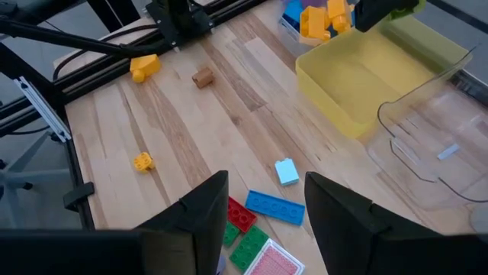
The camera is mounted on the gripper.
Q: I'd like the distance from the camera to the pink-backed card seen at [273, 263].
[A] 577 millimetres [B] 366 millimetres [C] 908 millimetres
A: [B] 366 millimetres
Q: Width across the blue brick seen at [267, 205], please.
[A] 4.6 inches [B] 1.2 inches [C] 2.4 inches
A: [B] 1.2 inches
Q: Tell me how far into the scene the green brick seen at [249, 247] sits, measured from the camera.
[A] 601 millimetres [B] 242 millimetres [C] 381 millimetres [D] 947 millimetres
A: [C] 381 millimetres
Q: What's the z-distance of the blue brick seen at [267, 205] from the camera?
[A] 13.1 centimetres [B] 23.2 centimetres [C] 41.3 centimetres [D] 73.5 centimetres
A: [C] 41.3 centimetres
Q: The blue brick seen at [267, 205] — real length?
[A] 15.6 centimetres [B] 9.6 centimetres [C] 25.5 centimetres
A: [B] 9.6 centimetres
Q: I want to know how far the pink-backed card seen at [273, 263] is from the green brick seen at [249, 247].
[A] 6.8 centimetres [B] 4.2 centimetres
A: [B] 4.2 centimetres
